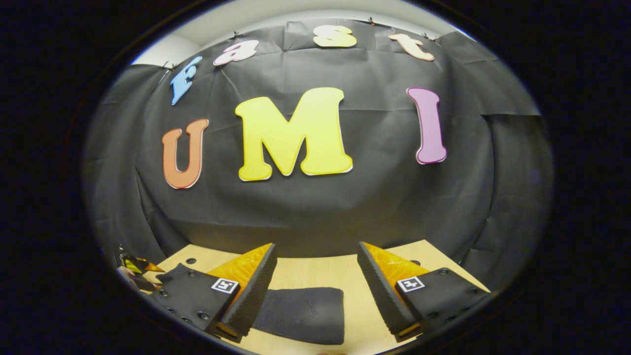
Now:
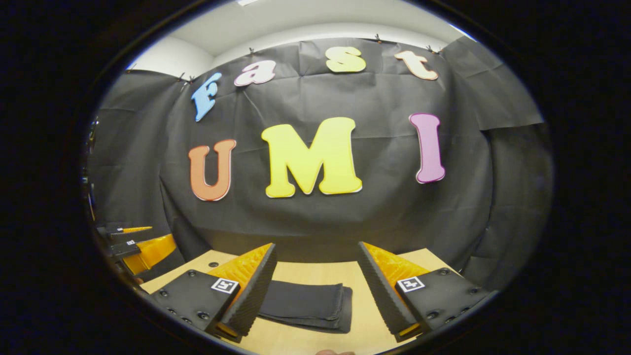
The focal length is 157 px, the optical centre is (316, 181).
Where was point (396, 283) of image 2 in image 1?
on the gripper
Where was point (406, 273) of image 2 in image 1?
on the gripper
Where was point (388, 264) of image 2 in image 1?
on the gripper
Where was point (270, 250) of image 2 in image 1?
on the gripper
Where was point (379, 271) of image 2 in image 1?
on the gripper
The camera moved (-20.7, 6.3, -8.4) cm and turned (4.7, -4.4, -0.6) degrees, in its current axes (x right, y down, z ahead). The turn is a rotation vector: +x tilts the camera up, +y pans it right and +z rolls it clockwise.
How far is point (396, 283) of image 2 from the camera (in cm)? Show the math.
Match in image 1: it moves with the camera, so can't triangulate
Depth by eye ≈ 6.4 cm
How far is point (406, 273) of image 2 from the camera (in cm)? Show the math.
Match in image 1: it moves with the camera, so can't triangulate
Depth by eye ≈ 7.3 cm
